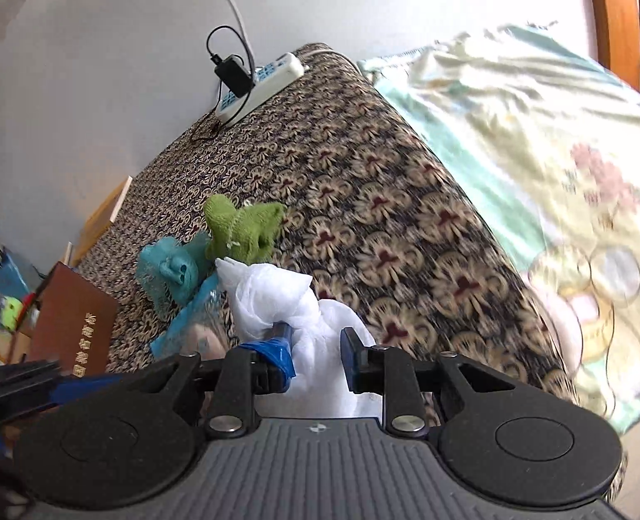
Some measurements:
Relative to the camera, the bed at pixel <361, 174> sits at a depth of 25.2 centimetres.
Of the power strip at pixel <261, 92> and the pale blanket at pixel <528, 132>, the one farther from the camera is the power strip.
From the lens, point <400, 98> is about 47.2 centimetres away.
